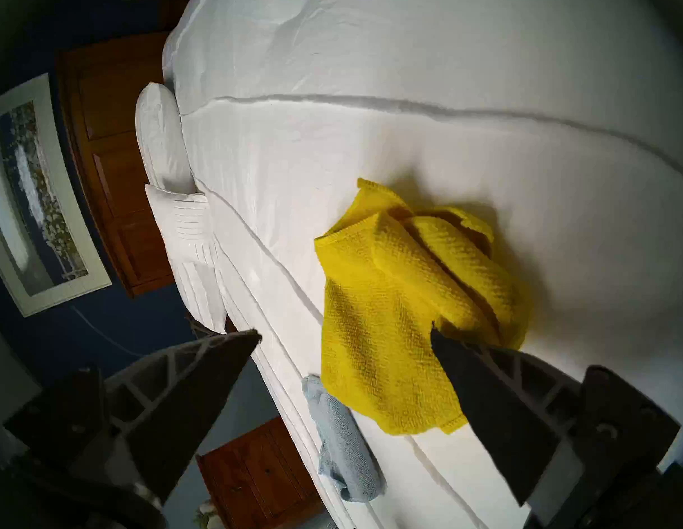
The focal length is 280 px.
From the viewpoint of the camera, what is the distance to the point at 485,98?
0.095m

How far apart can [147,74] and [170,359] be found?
1885 millimetres

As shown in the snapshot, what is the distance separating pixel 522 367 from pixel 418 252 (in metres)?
0.058

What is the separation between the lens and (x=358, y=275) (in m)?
0.170

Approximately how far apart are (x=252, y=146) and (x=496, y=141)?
328 millimetres

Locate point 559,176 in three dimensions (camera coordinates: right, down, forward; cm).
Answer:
(7.2, -2.9, 8.0)

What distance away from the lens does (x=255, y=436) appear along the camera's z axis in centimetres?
166.4

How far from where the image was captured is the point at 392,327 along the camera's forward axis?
0.491 ft

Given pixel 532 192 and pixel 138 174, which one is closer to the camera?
pixel 532 192

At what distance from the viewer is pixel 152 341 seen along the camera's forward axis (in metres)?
2.065

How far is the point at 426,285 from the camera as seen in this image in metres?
0.114

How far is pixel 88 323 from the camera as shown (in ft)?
5.592

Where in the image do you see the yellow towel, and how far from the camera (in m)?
(405, 311), 0.143 m

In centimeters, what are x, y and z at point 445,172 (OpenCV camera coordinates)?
(4.7, -4.1, 11.9)

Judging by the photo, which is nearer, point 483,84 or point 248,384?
point 483,84

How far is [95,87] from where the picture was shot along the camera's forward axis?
1.107 meters

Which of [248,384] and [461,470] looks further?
[248,384]

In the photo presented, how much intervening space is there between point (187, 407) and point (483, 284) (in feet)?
0.346
